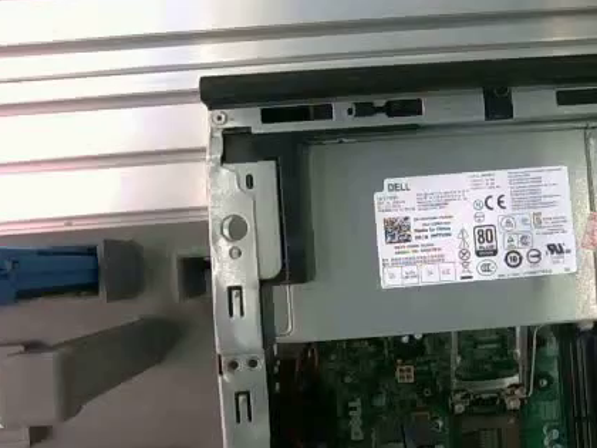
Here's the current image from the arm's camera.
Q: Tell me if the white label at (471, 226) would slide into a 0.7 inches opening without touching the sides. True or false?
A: false
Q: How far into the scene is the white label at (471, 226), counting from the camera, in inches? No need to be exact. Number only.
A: 9
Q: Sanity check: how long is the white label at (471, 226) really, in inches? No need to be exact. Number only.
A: 3
